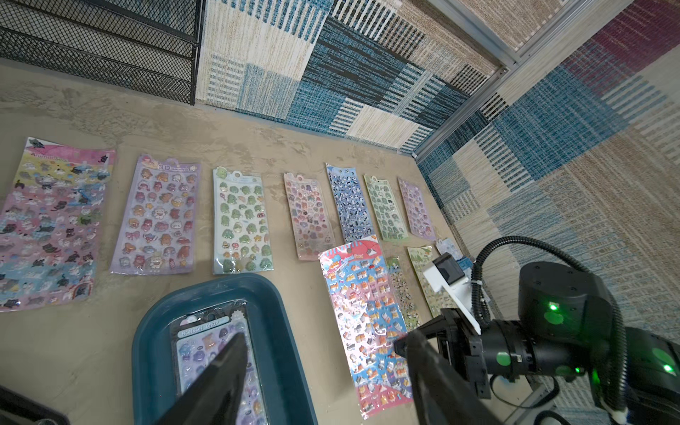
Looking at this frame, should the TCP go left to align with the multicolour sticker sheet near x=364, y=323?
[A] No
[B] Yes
A
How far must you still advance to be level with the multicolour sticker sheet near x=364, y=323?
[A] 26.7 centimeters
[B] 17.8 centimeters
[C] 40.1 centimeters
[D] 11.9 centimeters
B
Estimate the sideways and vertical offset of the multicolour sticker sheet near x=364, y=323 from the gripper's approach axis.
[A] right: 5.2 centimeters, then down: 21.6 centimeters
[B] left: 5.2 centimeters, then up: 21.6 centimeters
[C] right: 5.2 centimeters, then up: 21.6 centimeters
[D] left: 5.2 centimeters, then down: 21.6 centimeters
A
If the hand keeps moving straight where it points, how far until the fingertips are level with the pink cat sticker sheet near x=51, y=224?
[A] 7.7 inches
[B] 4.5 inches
A
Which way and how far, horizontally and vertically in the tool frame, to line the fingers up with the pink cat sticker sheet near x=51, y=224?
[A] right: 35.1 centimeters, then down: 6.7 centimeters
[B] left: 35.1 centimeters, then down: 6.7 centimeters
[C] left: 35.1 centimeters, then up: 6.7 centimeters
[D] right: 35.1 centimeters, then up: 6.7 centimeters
B
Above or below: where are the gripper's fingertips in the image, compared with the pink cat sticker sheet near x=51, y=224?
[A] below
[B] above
A
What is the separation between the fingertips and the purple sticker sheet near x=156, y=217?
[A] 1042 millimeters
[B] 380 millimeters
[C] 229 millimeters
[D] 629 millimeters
B
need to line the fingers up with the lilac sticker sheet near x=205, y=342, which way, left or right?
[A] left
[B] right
A
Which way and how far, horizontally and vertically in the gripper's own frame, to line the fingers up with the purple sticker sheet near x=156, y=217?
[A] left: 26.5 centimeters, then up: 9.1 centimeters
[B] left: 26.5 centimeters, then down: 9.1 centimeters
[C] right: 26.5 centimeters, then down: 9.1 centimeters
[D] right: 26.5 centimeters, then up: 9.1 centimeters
B
